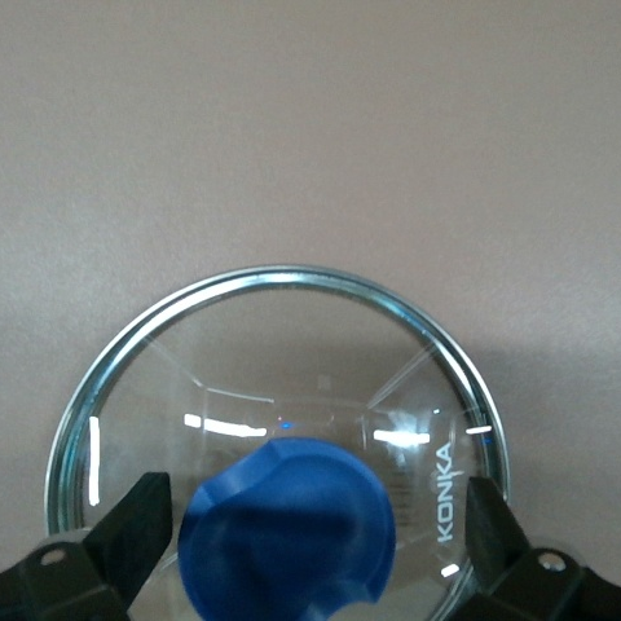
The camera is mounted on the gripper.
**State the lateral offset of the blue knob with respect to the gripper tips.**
Left by 8 millimetres.

